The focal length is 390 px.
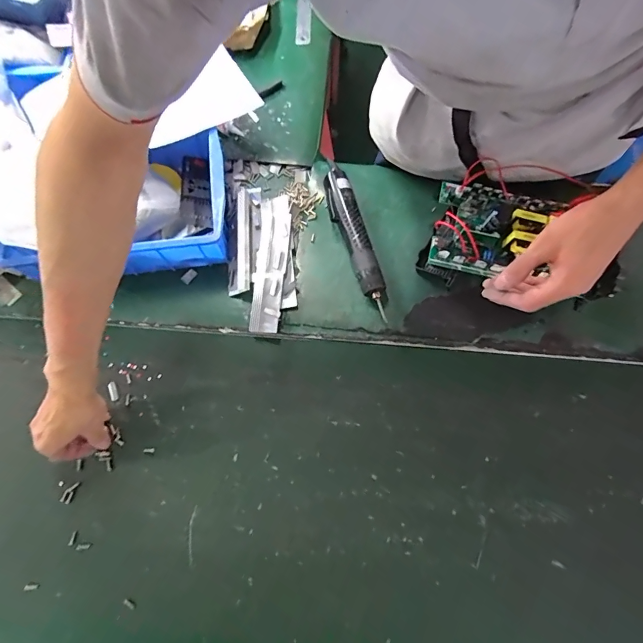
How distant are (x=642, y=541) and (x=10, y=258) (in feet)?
3.11

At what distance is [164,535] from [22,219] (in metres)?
0.52

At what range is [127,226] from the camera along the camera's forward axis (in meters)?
0.36

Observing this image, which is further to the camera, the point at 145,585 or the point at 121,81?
the point at 145,585

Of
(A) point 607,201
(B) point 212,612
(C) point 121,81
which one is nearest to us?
(C) point 121,81

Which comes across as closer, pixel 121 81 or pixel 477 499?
pixel 121 81

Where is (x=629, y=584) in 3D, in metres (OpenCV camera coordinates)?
(0.432, 0.369, 0.546)

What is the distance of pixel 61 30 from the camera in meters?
0.56

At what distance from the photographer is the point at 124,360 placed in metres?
0.54

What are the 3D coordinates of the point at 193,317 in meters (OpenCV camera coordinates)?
(-0.183, -0.005, 0.556)

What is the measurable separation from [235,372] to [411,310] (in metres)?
0.26

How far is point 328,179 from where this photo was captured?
1.912ft

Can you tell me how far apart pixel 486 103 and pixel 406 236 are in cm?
22.4

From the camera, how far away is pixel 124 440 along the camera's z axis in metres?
0.51

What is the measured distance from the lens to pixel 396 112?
1.615 feet

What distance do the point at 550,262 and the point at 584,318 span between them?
0.24m

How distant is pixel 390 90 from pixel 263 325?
0.35m

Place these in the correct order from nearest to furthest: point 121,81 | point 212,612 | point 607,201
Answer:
1. point 121,81
2. point 607,201
3. point 212,612

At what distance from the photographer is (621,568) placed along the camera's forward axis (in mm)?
567

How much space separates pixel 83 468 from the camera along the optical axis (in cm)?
50.4

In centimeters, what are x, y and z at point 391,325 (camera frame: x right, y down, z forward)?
(9.9, 0.6, 54.7)

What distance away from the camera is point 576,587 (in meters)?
0.57

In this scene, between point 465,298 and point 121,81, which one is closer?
point 121,81
